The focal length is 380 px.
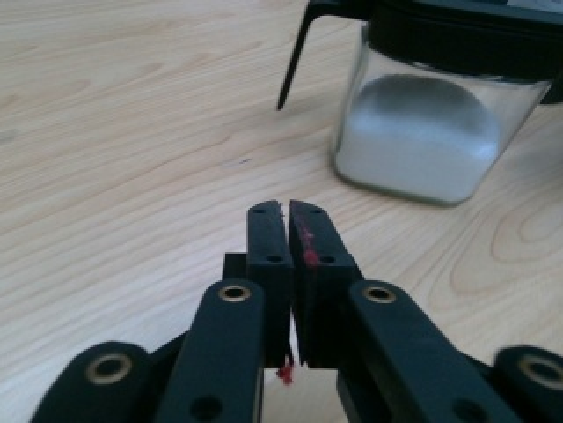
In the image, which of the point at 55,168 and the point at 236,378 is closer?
the point at 236,378

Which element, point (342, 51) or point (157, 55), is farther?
point (342, 51)

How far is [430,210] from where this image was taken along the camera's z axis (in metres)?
0.191

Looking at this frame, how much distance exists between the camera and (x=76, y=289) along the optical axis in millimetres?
136

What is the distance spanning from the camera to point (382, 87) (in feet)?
0.527

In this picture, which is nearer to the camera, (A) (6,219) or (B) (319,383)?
(B) (319,383)

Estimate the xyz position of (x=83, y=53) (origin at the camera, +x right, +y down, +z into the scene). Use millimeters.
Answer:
(-138, -110, 254)

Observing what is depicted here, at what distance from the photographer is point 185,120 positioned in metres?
0.216

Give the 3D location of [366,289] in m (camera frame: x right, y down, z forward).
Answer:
(0.016, 0.015, 0.075)

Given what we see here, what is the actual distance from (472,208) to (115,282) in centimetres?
16.8

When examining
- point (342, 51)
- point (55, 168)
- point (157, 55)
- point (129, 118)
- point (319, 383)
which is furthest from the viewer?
point (342, 51)

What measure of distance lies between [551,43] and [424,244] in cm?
8.5

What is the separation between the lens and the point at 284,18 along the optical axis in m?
0.334

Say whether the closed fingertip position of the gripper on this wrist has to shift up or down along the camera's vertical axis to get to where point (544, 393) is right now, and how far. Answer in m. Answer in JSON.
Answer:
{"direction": "down", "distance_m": 0.017}

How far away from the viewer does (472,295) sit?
0.160 m

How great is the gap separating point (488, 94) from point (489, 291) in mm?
78

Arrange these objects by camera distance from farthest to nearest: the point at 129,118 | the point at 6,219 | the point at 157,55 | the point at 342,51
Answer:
the point at 342,51 → the point at 157,55 → the point at 129,118 → the point at 6,219

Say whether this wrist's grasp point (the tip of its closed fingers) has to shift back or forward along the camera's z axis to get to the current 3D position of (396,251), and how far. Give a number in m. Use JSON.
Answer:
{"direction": "forward", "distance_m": 0.056}

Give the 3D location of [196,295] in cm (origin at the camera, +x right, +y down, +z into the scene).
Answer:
(-3.2, 3.2, 14.2)

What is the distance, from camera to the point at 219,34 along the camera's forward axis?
0.978 ft

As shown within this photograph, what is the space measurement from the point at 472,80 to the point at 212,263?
0.394 feet

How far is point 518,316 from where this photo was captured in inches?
6.13

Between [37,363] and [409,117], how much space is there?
166 mm

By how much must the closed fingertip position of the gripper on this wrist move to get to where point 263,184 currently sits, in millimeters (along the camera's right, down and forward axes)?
(-8, -21, 74)

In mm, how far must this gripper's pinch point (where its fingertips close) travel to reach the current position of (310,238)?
26

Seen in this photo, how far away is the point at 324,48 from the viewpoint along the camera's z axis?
0.992 ft

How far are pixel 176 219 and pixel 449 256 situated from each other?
0.120 m
